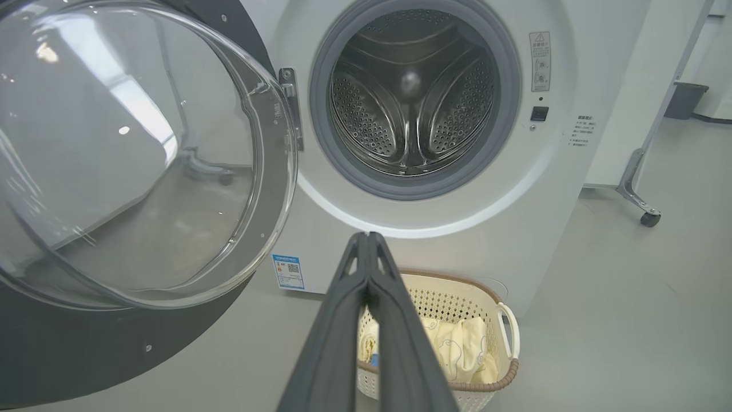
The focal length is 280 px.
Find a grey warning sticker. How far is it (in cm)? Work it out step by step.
Position in the image: (540, 62)
Edge pixels: (539, 32), (542, 91)
Size in the image = √((542 - 539)² + (91 - 32)²) = 59 px
Actual size ≈ 7.8 cm
Distance from the camera = focal length × actual size / size in the image = 280 × 7.8 / 59 = 37.0 cm
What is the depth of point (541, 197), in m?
0.469
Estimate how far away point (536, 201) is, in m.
0.474
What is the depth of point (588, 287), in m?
0.728
